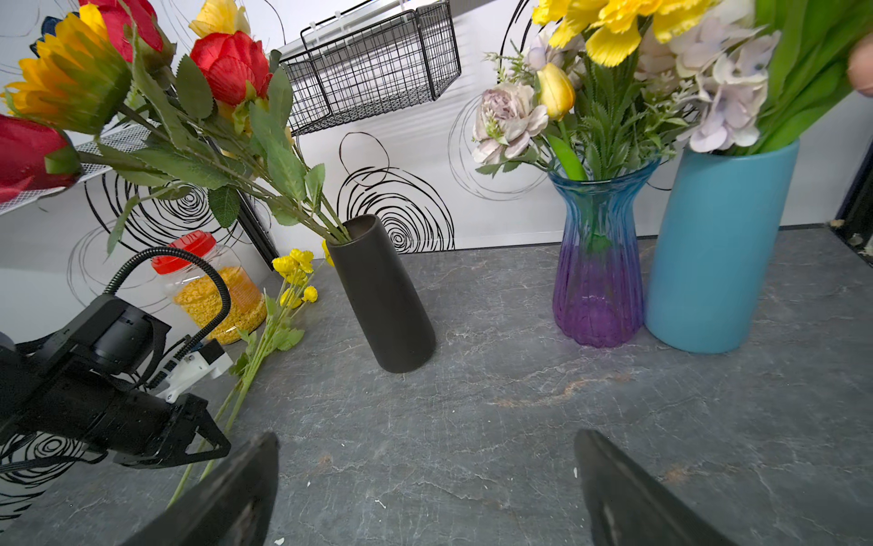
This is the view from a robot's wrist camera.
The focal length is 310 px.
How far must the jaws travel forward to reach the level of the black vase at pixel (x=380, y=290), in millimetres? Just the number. 268
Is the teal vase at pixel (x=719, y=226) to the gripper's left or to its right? right
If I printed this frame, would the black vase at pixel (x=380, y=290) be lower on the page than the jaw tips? no
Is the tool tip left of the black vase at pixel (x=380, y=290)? no
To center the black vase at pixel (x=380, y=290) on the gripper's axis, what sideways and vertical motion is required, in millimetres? left 62, down 103
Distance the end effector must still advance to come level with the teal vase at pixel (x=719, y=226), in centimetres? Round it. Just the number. 20
